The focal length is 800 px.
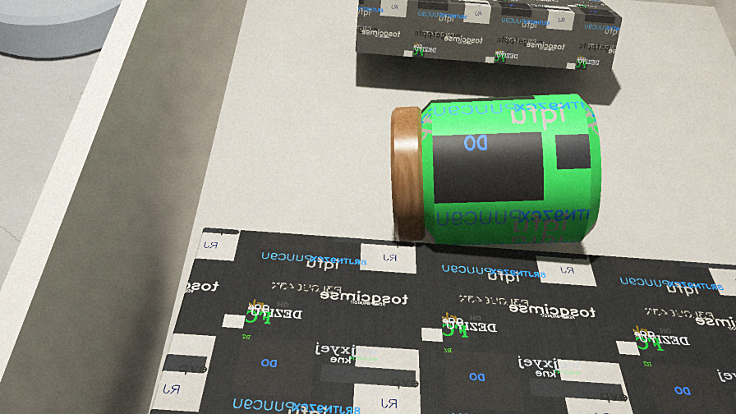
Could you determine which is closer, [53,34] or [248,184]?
[248,184]

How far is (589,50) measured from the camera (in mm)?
533

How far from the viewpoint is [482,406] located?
0.323 m

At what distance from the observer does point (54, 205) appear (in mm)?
257

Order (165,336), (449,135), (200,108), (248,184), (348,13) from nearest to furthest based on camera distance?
(449,135) < (165,336) < (200,108) < (248,184) < (348,13)

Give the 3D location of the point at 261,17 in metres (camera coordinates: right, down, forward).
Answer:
(-0.081, -0.145, 0.609)

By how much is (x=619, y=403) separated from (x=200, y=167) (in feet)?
0.904

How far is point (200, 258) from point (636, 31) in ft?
1.370

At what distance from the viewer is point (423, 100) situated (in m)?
0.558

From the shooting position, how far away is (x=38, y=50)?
0.556 m

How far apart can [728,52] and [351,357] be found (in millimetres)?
442

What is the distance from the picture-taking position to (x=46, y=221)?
25.3cm

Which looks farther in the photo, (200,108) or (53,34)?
(53,34)

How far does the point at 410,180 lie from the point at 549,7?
223mm

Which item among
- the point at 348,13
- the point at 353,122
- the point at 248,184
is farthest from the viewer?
the point at 348,13

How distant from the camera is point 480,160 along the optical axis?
0.370 m

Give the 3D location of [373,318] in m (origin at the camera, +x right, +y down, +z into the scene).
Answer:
(0.002, 0.050, 0.356)

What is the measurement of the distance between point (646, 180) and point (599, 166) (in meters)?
0.168

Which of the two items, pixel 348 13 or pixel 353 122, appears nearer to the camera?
pixel 353 122

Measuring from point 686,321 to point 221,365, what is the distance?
211 millimetres

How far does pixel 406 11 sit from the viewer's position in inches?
20.60

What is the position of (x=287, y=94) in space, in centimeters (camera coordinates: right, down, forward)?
(-5.5, -7.8, 55.3)

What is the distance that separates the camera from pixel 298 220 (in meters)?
0.478
